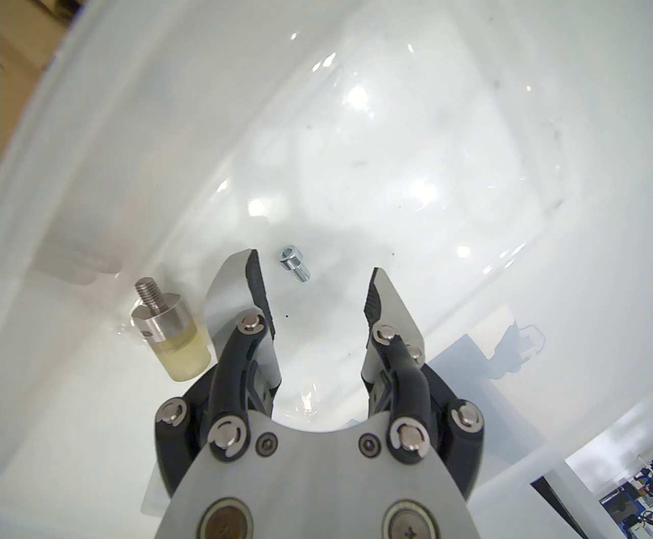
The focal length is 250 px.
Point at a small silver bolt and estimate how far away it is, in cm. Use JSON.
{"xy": [295, 264], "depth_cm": 13.6}
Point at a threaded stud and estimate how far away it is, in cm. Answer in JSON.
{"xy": [169, 332], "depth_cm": 12.4}
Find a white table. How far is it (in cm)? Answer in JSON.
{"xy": [407, 153], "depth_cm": 12.5}
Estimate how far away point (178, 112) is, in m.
0.100
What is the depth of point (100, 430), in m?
0.171
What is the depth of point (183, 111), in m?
0.100
